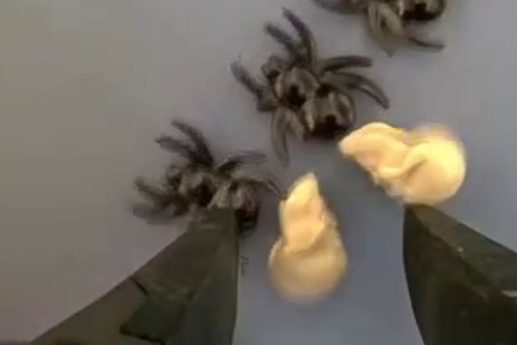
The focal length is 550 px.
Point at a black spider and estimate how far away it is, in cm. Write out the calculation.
Location: (303, 91)
Edges: (281, 28), (339, 135)
Size in the image = sqrt((339 - 281)^2 + (135 - 28)^2) = 122 px
Actual size ≈ 2.7 cm
Distance from the camera = focal length * actual size / size in the image = 550 * 2.7 / 122 = 12.2 cm
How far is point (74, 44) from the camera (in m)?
0.131
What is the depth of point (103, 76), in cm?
13.0
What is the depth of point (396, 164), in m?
0.114
